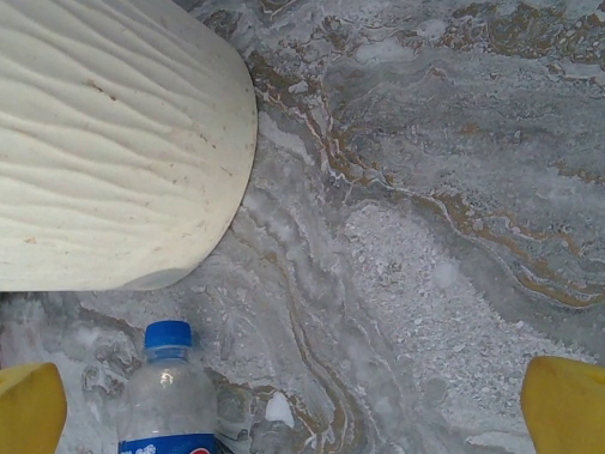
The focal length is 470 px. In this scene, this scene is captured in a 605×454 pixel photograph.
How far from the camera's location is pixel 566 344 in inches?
7.74

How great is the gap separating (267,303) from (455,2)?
0.675ft

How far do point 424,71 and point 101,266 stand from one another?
8.71 inches

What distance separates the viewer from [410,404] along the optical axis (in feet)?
0.761

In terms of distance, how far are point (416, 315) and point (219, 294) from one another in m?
0.143

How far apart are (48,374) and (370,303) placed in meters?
0.186

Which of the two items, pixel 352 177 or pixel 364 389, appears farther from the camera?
pixel 352 177

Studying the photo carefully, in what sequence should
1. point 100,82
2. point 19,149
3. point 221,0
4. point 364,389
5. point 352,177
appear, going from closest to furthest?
point 19,149, point 100,82, point 364,389, point 352,177, point 221,0

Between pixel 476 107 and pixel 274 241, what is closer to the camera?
pixel 476 107

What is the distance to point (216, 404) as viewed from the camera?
30.6 centimetres

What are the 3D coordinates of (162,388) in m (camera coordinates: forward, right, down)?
(0.281, -0.084, 0.097)

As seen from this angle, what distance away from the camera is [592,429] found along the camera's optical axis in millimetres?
77

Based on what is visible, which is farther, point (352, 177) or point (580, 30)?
point (352, 177)

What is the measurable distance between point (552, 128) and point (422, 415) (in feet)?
0.480

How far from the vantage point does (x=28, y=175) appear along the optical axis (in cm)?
20.9

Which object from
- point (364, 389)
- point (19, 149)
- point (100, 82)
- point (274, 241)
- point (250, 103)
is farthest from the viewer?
point (250, 103)

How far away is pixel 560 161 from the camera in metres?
0.209

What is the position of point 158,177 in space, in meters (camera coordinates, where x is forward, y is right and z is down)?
(0.263, -0.082, -0.028)

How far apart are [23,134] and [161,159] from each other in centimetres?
7.6

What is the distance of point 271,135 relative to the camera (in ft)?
1.047

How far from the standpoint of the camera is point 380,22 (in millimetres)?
280

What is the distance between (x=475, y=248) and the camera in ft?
0.738

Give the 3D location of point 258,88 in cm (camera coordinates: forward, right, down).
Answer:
(33.6, -3.2, -10.1)
